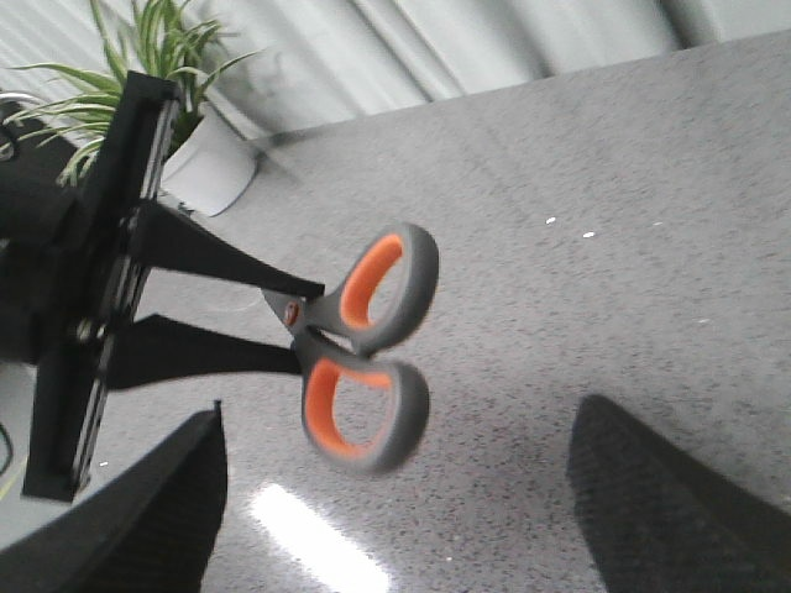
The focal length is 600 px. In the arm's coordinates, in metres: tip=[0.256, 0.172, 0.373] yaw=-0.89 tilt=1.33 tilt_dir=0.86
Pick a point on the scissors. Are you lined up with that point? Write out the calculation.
Scissors: at (365, 347)
Where the gripper would land if lowered straight down: below the picture
Offset right in the picture ≈ -0.037 m
Offset up in the picture ≈ 0.075 m
Picture right, in the arm's axes = (cos(yaw), sin(yaw)) = (cos(-0.89), sin(-0.89)) = (0.629, -0.777)
Picture up, in the arm's axes = (-sin(yaw), cos(yaw)) = (0.777, 0.629)
Move = offset right · picture right + offset up · picture up = -0.037 · (0.629, -0.777) + 0.075 · (0.777, 0.629) = (0.035, 0.076) m
Target = tip + move = (0.256, 0.172) + (0.035, 0.076) = (0.291, 0.248) m
Length of the move = √(0.035² + 0.076²) = 0.084 m
Lined up (within 0.02 m)? 0.084 ≥ 0.02, so no
